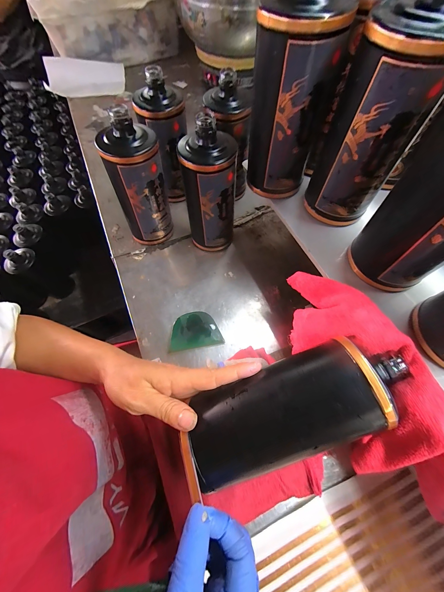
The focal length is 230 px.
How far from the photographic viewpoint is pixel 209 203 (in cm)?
32.7

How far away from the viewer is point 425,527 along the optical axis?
25.0cm

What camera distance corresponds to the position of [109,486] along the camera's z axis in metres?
0.27

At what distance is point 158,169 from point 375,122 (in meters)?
0.26

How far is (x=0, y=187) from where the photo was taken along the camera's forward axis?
28.49 inches

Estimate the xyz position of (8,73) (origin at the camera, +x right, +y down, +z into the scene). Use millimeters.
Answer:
(-1245, -1296, 1310)

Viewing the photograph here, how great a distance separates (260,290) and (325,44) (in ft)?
0.92

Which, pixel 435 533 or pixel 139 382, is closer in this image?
pixel 139 382

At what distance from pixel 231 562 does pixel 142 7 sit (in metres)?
1.06

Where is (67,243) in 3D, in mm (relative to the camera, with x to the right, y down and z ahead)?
(-496, -167, 721)

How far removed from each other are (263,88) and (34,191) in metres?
0.83

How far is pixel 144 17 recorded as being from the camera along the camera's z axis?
611mm

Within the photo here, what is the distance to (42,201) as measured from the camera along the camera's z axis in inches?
27.68

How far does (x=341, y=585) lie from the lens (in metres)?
0.23

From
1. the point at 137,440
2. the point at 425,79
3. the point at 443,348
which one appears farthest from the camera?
the point at 137,440

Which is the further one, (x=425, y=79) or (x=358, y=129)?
(x=358, y=129)

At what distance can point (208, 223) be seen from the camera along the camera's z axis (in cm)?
36.4

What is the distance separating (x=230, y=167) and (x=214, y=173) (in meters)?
0.02

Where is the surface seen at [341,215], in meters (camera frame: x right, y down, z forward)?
(0.146, -0.098, 0.274)

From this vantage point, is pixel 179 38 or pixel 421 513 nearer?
pixel 421 513

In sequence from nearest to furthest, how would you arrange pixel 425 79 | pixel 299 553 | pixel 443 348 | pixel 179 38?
pixel 425 79
pixel 443 348
pixel 299 553
pixel 179 38

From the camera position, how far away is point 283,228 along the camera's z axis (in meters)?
0.45

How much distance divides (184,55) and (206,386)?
103.6 cm
